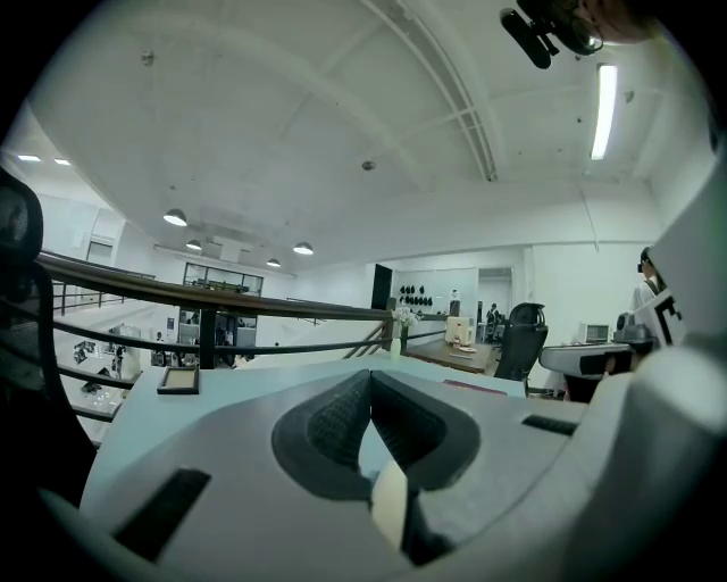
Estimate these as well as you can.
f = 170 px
Q1. Please report the distance between the lens and the spot at pixel [311, 183]. Use m. Number only.
A1. 2.95

Q2. Tell me if the spot at pixel [301, 239] is beyond 2.2 m from the camera. (Y/N)
A2. Y

Q3. What's the depth to the spot at pixel [273, 225]? Use m. Number only.
A3. 4.27

Q4. Does the camera see the railing located at [227, 300] at a greater distance than the spot at pixel [264, 341]? (Y/N)
A4. N

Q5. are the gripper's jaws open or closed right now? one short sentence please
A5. the gripper looks open, with a gap between its fingers.

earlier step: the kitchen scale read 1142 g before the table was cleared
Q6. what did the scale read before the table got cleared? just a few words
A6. it read 1142 g

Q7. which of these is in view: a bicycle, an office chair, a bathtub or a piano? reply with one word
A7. chair

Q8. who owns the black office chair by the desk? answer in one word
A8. unknown

